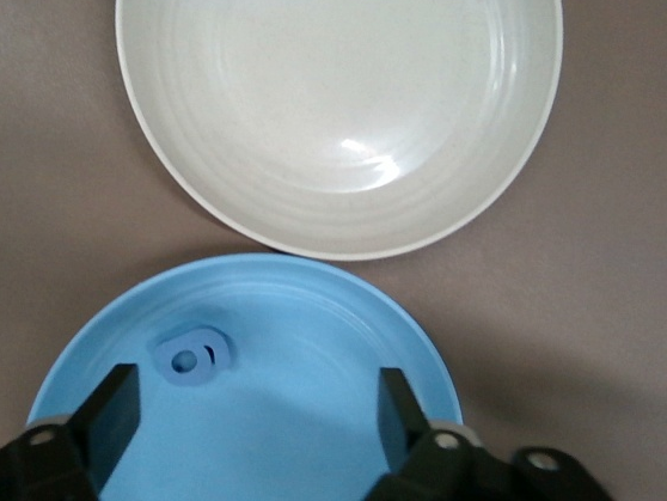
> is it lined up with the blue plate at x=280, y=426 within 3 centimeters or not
No.
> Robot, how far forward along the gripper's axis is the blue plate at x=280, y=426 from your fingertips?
5.6 centimeters.
